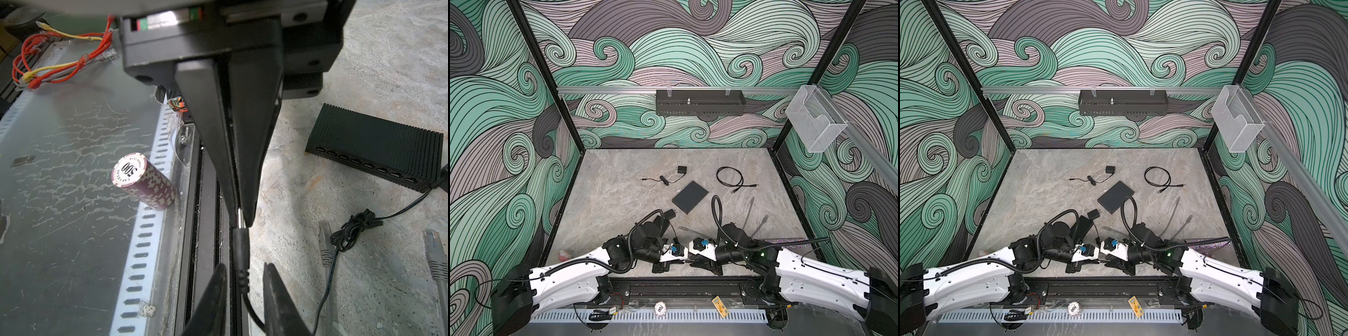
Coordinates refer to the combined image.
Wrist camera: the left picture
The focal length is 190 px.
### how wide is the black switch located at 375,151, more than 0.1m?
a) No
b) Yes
a

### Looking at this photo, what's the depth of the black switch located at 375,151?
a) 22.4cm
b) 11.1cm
a

